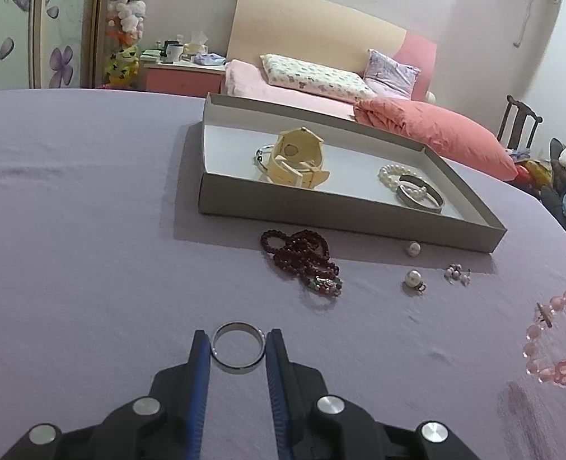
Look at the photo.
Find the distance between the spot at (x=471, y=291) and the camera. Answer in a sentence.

Relative to the camera, the spot at (x=471, y=291) sits at a depth of 27.8 centimeters.

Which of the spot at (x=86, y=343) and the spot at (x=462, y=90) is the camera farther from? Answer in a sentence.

Measured from the camera, the farther of the spot at (x=86, y=343) and the spot at (x=462, y=90) is the spot at (x=462, y=90).

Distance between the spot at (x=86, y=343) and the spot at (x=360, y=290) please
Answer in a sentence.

The 3D distance between the spot at (x=86, y=343) and the spot at (x=360, y=290) comes to 17.9 centimeters.

